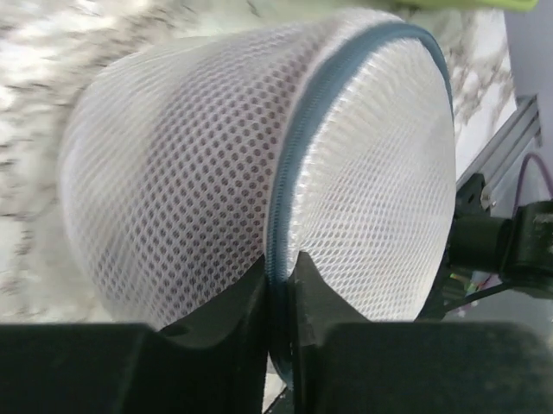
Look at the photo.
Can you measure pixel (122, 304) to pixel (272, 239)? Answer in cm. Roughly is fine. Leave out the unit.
7
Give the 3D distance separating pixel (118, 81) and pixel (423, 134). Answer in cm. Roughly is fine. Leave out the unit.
14
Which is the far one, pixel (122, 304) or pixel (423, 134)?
pixel (423, 134)
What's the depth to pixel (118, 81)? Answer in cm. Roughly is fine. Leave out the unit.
16
